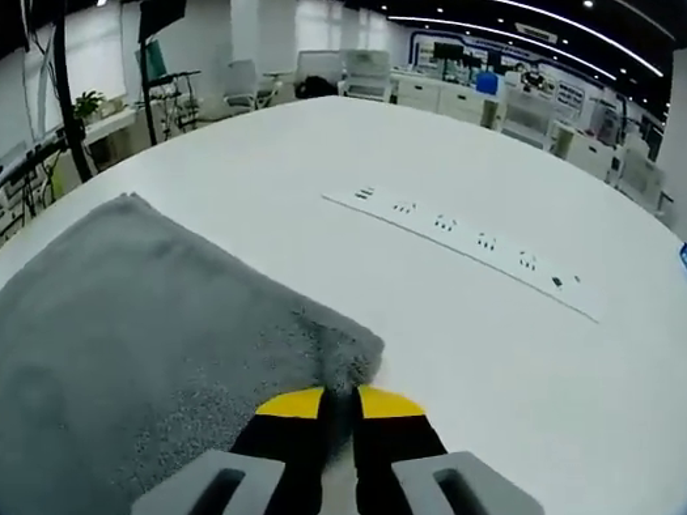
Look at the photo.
<question>What's the camera's distance to the point at (474,226), in mm? Write numbers in words.</question>
<answer>Two hundred forty-three millimetres.</answer>
<question>What's the camera's distance to the point at (516,173), in mm? Write numbers in words.</question>
<answer>Three hundred eighty-one millimetres.</answer>
<question>What's the camera's distance to the point at (496,56), in mm? Write numbers in words.</question>
<answer>Three thousand six hundred forty-one millimetres.</answer>
<question>What's the camera's distance to the point at (100,228), in mm? Write numbers in words.</question>
<answer>Two hundred five millimetres.</answer>
<question>What's the camera's distance to the point at (267,101), in mm? Write numbers in words.</question>
<answer>Two thousand nine hundred eighty-four millimetres.</answer>
<question>What's the camera's distance to the point at (529,347), in mm? Write numbers in words.</question>
<answer>One hundred forty-four millimetres.</answer>
